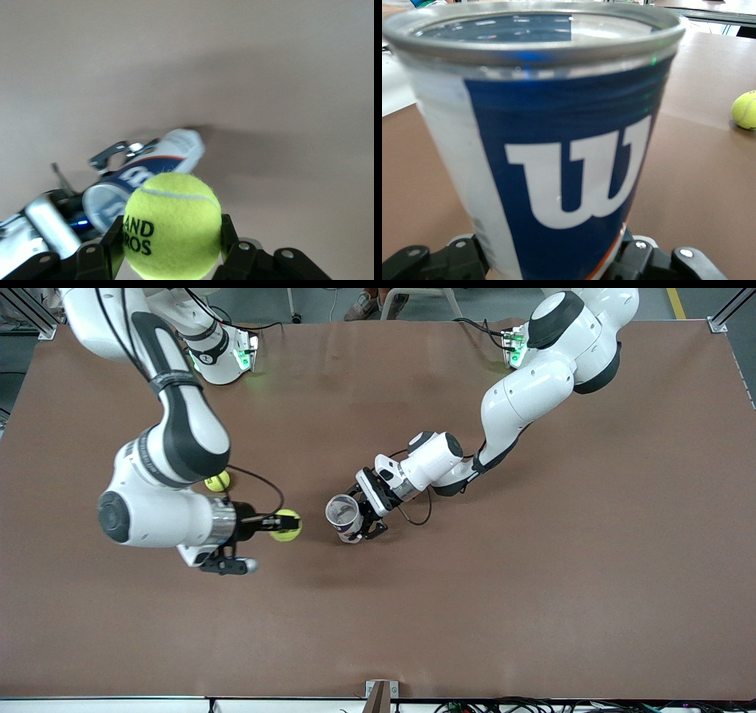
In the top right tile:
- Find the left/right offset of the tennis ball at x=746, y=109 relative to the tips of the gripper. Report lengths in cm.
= right: 29.5
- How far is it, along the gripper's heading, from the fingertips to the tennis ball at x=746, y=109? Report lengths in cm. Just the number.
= 21.0
